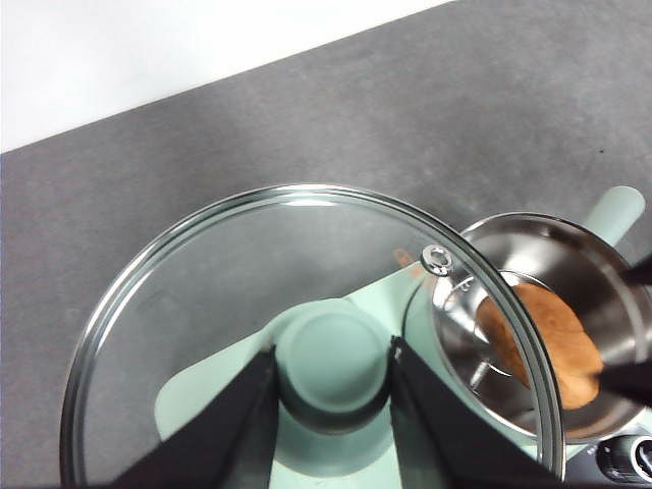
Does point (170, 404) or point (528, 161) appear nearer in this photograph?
point (170, 404)

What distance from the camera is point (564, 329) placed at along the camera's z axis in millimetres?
311

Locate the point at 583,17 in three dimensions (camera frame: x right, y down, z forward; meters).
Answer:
(0.348, -0.318, 0.648)

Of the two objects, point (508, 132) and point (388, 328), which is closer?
point (388, 328)

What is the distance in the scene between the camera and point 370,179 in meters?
0.51

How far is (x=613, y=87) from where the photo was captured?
0.60 m

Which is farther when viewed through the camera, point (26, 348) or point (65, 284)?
point (65, 284)

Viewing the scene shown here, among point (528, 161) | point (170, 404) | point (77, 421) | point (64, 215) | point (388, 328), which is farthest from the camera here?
point (528, 161)

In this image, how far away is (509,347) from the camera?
1.018 feet

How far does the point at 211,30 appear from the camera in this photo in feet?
1.57

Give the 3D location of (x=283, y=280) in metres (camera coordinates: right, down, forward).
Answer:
(-0.039, 0.028, 0.363)

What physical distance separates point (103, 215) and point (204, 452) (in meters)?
0.45

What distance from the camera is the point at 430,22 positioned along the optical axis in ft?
2.02

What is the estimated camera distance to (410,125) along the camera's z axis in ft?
1.78

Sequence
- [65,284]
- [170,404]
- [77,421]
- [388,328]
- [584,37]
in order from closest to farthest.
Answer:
[77,421], [170,404], [388,328], [65,284], [584,37]

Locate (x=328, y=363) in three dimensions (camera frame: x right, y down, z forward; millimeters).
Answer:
(-1, 28, 109)

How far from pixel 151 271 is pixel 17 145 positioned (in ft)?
1.41

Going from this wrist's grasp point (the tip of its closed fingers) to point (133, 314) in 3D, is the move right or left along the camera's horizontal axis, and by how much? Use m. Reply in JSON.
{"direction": "left", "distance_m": 0.071}

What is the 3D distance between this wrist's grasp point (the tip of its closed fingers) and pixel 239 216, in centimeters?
8.0

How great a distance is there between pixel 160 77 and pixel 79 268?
8.52 inches

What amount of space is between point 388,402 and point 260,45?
50.4 centimetres

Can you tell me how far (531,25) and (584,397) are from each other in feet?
1.73

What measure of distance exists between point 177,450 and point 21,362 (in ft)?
1.36

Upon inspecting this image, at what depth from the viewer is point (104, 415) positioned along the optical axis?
39.0 cm

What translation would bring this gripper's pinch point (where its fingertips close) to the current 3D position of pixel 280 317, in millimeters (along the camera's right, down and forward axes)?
(-16, -10, 3)

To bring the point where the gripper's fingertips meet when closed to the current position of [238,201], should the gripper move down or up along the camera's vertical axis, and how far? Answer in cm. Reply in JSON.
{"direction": "up", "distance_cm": 4.7}

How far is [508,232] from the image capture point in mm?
344
